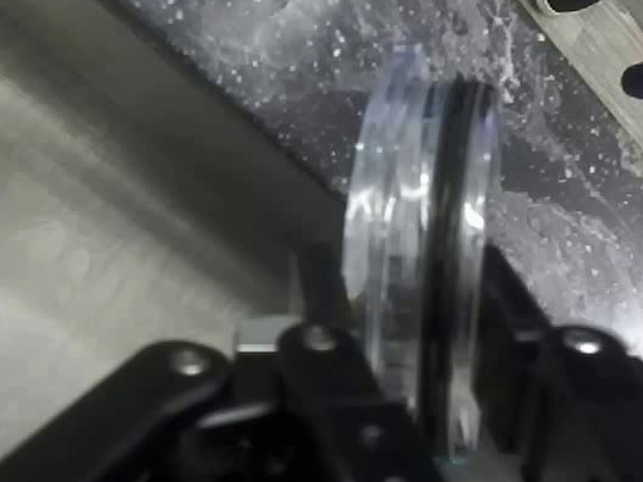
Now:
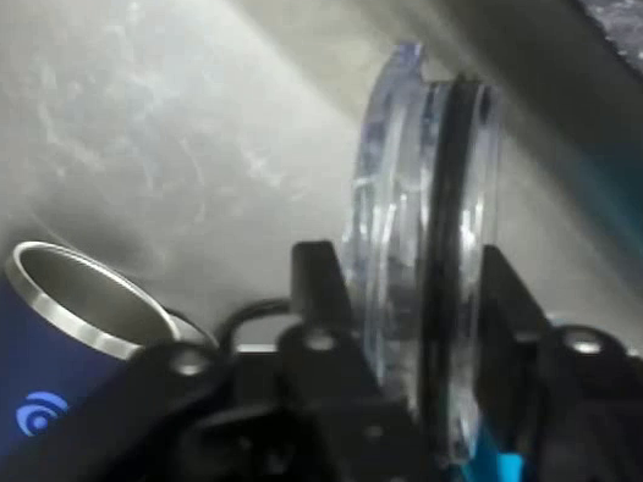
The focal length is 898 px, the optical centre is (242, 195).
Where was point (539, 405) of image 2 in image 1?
on the gripper
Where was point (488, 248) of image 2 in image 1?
on the gripper
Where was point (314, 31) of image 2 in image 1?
out of view
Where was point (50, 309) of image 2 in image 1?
out of view
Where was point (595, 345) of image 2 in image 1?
on the gripper
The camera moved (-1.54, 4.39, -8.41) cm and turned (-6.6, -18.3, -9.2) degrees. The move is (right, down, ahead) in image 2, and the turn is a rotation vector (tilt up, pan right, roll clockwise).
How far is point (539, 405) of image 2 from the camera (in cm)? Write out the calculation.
Same point in image 1: it moves with the camera, so can't triangulate
Estimated depth ≈ 12.5 cm
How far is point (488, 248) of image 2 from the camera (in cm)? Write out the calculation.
Same point in image 1: it moves with the camera, so can't triangulate
Estimated depth ≈ 16.3 cm
